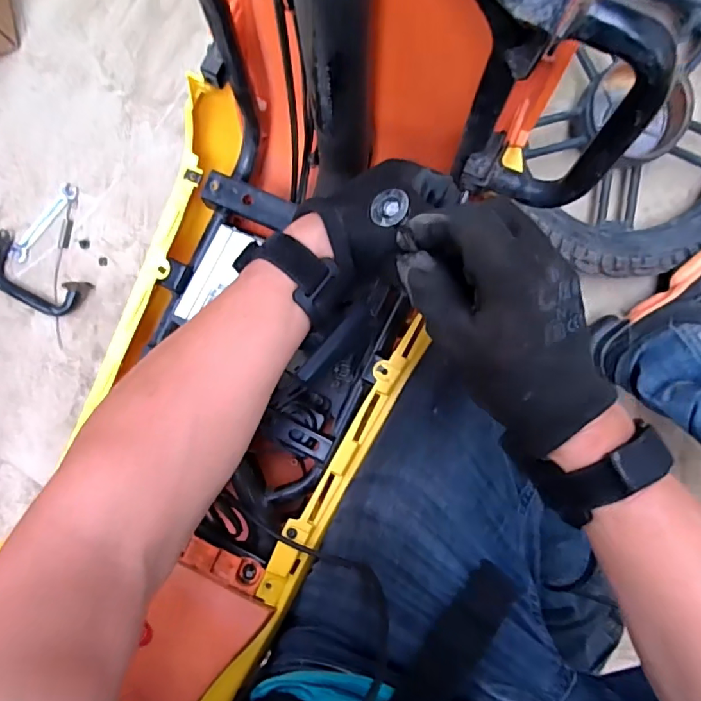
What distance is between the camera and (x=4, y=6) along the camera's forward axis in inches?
25.53

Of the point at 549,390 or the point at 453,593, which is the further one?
the point at 453,593

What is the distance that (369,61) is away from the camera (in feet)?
1.109

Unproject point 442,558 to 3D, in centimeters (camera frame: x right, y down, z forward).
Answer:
(6.5, 15.4, 37.7)

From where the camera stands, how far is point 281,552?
1.381 ft

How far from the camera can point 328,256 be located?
0.305 metres

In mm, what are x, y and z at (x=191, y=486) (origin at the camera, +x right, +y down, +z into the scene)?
(-81, 68, 244)

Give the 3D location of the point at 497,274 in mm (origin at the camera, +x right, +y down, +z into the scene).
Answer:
(70, -37, 261)

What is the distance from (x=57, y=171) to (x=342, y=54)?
1.797 feet

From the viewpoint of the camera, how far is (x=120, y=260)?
684 millimetres

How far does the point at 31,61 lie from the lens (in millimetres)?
669

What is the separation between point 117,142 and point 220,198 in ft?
1.065

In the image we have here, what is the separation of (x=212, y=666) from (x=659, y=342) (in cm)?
56.1

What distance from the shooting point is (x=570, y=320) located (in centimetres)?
26.8

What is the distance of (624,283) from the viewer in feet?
2.394

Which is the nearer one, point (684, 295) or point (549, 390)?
point (549, 390)

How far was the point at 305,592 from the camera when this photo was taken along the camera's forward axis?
428 mm

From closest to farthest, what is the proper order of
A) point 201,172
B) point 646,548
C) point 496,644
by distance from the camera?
point 646,548 < point 496,644 < point 201,172

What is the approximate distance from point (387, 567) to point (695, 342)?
1.380 ft

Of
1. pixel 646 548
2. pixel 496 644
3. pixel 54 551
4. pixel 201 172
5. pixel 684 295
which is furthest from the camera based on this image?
pixel 684 295

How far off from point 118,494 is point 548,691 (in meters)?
0.312

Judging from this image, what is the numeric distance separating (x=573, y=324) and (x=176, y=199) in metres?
0.370

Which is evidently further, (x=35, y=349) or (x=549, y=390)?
(x=35, y=349)
